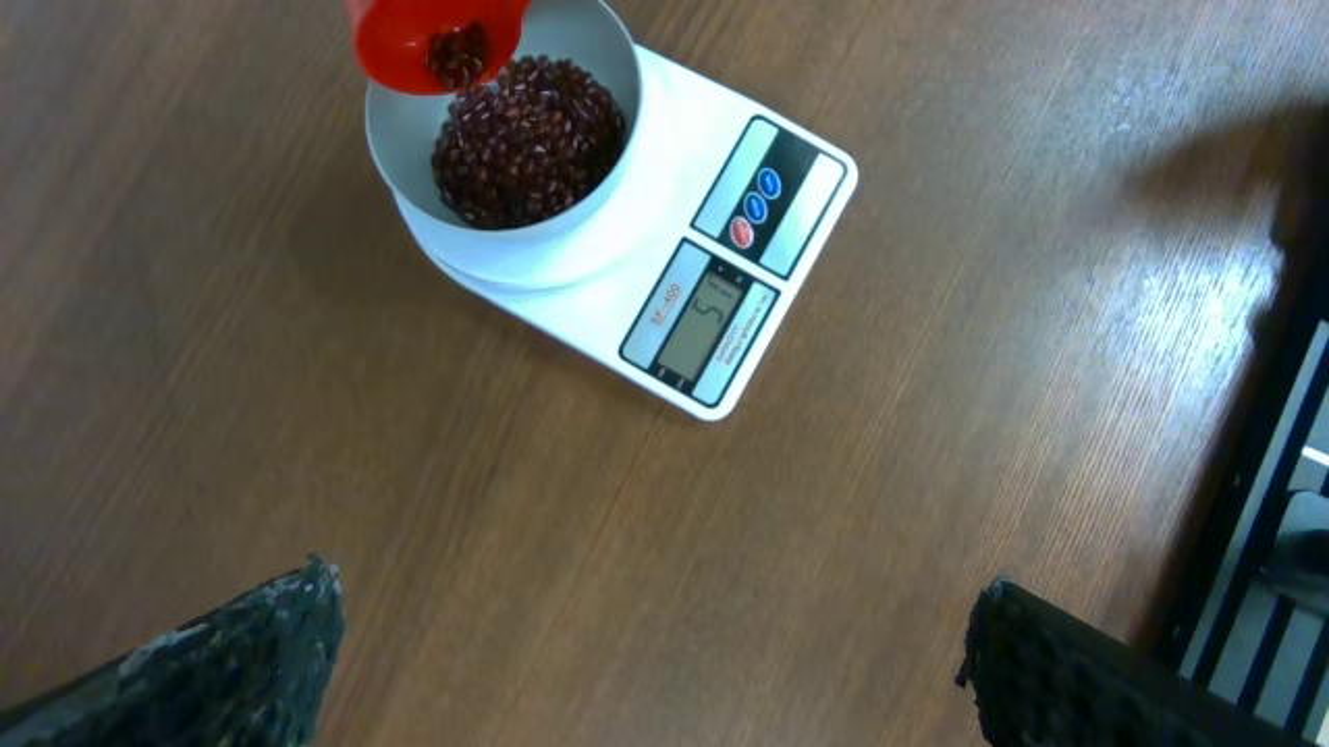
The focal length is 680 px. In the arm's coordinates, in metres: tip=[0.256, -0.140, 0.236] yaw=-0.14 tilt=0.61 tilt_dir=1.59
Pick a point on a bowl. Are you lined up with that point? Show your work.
Bowl: pixel (574, 30)
Spot straight below the gripper: (715, 514)
Gap right in the picture ≈ -0.064 m
Gap up in the picture ≈ 0.223 m
Picture right, in the arm's axes = (cos(yaw), sin(yaw)) = (cos(-0.14), sin(-0.14)) = (0.990, -0.140)
Picture up, in the arm's axes = (-sin(yaw), cos(yaw)) = (0.140, 0.990)
Move = gap right × picture right + gap up × picture up = -0.064 × (0.990, -0.140) + 0.223 × (0.140, 0.990) = (-0.032, 0.230) m
New position = tip + move = (0.256, -0.140) + (-0.032, 0.230) = (0.224, 0.090) m
Distance to move = √((-0.032)² + 0.230²) = 0.232 m
Lined up (within 0.02 m)? 0.232 ≥ 0.02, so no
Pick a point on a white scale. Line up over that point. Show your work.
White scale: pixel (667, 301)
Spot straight below the gripper: (715, 514)
Gap right in the picture ≈ -0.024 m
Gap up in the picture ≈ 0.104 m
Picture right, in the arm's axes = (cos(yaw), sin(yaw)) = (cos(-0.14), sin(-0.14)) = (0.990, -0.140)
Picture up, in the arm's axes = (-sin(yaw), cos(yaw)) = (0.140, 0.990)
Move = gap right × picture right + gap up × picture up = -0.024 × (0.990, -0.140) + 0.104 × (0.140, 0.990) = (-0.009, 0.106) m
New position = tip + move = (0.256, -0.140) + (-0.009, 0.106) = (0.247, -0.034) m
Distance to move = √((-0.009)² + 0.106²) = 0.106 m
Already lined up (within 0.02 m)? 0.106 ≥ 0.02, so no
